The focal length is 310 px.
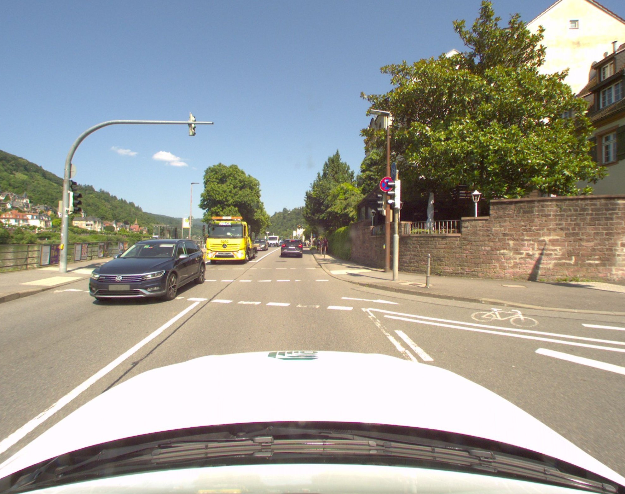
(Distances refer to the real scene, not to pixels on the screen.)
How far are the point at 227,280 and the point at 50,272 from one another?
25.0 ft

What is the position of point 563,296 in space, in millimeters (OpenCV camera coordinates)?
(5608, 1088, 7439)

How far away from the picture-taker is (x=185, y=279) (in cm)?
846

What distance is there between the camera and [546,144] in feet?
35.9

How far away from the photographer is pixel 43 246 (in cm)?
1243

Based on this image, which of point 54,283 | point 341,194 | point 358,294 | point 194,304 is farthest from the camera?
point 341,194

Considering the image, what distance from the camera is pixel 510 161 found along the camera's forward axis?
10828 millimetres

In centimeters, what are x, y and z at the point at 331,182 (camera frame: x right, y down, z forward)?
(175, -661, 3141)

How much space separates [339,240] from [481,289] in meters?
16.8

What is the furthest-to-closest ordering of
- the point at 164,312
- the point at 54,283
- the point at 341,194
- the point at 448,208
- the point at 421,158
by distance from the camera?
the point at 341,194
the point at 448,208
the point at 421,158
the point at 54,283
the point at 164,312

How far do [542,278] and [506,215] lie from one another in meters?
2.07

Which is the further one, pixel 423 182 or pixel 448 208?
pixel 448 208

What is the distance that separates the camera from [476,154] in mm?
10838

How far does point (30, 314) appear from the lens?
582 cm

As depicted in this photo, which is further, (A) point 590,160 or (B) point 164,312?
(A) point 590,160

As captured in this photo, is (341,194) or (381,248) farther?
(341,194)

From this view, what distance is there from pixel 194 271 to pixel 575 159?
13623mm

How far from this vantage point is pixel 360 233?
18.1 meters

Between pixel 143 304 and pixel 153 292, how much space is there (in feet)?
1.15

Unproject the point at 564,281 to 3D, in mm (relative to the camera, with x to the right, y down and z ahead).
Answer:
(7054, 961, 9301)

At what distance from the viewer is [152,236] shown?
82.8 feet

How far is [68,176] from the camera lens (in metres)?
11.6

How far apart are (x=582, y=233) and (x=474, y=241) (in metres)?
2.66
